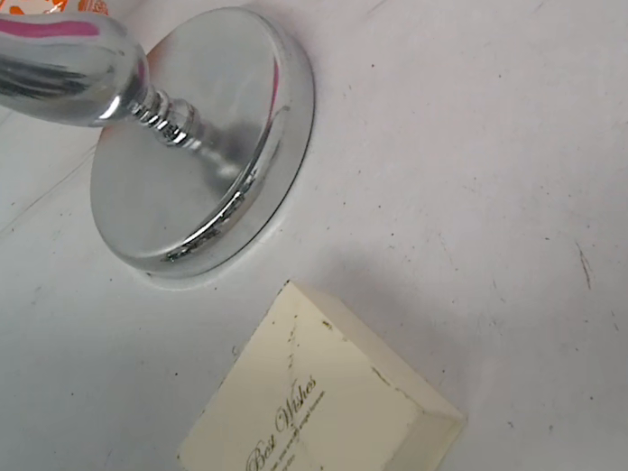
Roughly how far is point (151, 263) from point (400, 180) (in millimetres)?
139

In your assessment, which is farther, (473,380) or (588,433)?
(473,380)

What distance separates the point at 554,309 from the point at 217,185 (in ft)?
0.589

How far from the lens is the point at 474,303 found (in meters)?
0.236

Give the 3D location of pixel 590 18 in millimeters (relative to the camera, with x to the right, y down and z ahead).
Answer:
(119, -87, 239)

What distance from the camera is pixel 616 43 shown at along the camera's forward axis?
0.228 m

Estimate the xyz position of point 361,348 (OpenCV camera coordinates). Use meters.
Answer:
(0.019, 0.037, 0.220)

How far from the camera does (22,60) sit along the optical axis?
28.7cm

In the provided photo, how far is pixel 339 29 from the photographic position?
33.6 cm

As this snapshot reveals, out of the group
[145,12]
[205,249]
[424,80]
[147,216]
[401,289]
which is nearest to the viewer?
[401,289]

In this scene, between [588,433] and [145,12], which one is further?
[145,12]

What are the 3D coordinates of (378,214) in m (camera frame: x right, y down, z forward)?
(0.031, -0.010, 0.279)

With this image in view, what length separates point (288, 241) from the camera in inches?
12.15

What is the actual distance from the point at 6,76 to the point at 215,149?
0.306ft

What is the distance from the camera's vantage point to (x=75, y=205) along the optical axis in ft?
1.449

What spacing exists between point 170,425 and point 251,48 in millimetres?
187

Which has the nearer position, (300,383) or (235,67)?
(300,383)

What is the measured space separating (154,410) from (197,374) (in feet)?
0.099

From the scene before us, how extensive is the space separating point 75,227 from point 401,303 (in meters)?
0.259

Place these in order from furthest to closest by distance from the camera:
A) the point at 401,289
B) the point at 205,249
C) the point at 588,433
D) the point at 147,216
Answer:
the point at 147,216, the point at 205,249, the point at 401,289, the point at 588,433

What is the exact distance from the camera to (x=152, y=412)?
330 mm

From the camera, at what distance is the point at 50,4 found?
47.1 cm

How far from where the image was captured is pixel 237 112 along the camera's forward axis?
1.086ft
